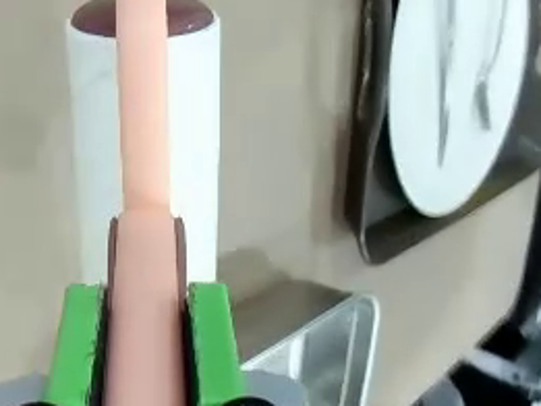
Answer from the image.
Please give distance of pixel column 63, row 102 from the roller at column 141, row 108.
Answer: 15cm.
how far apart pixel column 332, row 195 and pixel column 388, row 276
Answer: 13cm.
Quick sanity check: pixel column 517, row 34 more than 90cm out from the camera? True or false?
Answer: False.
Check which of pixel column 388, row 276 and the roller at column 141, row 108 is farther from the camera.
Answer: Pixel column 388, row 276.
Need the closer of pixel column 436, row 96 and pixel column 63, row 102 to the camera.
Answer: Pixel column 63, row 102.
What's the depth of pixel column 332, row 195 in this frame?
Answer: 50cm.
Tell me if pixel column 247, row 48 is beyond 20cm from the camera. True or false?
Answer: True.
